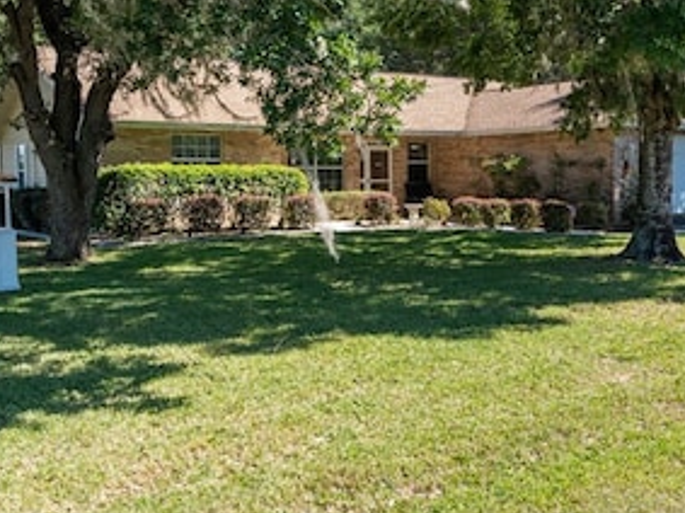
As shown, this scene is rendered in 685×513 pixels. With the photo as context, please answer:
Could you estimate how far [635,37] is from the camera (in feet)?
30.7

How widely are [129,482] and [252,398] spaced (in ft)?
5.15

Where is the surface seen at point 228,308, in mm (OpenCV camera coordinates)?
(-1270, 563, 9794)

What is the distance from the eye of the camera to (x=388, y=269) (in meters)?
12.8

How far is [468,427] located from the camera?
17.8ft

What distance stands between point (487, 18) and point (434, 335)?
6.25 m

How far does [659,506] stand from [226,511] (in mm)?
2112

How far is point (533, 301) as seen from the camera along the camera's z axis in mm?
9703

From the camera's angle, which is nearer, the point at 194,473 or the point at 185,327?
the point at 194,473

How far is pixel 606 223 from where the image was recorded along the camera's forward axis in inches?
777

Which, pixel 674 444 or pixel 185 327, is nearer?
pixel 674 444

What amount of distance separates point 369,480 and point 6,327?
18.8 feet

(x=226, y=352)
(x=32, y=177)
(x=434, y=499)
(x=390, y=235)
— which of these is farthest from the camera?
(x=32, y=177)

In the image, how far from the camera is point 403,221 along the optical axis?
21806 millimetres

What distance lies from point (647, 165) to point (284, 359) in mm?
8145

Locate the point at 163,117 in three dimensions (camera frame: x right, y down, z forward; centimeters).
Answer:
(-395, -311, 1882)

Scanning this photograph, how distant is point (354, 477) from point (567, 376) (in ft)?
8.11

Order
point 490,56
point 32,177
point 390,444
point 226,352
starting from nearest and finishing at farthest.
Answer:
point 390,444, point 226,352, point 490,56, point 32,177

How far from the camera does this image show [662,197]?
13.1 metres

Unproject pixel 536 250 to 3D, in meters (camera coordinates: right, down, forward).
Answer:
(3.47, -0.12, 15.04)

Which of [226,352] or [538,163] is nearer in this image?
[226,352]

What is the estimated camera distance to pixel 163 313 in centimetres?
960

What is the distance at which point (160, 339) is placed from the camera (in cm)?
830
